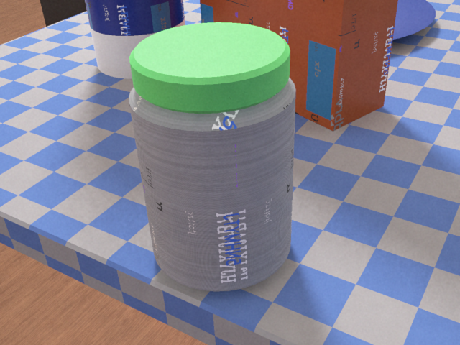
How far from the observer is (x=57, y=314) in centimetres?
136.5

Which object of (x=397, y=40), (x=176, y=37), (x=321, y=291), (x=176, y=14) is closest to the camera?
(x=176, y=37)

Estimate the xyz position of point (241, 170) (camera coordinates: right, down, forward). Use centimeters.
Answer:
(0.5, -0.1, 21.4)

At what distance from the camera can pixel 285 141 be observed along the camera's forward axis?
0.223m

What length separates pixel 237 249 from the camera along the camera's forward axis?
0.236 m

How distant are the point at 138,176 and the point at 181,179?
13.4 centimetres

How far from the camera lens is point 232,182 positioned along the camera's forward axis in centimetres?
21.6

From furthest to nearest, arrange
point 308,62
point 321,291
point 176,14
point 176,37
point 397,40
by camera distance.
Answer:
point 397,40, point 176,14, point 308,62, point 321,291, point 176,37

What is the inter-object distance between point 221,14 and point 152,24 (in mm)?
64

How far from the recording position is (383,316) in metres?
0.241

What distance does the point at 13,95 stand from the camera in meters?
0.458

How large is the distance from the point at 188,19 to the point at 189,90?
0.445 metres

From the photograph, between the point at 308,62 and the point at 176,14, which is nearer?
the point at 308,62

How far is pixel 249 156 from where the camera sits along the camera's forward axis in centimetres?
21.1

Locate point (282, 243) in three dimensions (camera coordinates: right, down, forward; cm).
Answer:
(2.5, 3.4, 25.4)

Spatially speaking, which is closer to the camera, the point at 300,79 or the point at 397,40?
the point at 300,79

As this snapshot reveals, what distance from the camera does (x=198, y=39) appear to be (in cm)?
22.8

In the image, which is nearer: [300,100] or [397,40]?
[300,100]

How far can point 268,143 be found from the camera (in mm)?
214

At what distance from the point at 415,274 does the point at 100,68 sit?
0.347 metres

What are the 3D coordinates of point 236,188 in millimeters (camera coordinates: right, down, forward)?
(3, 7, 218)

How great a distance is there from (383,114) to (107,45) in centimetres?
24.6
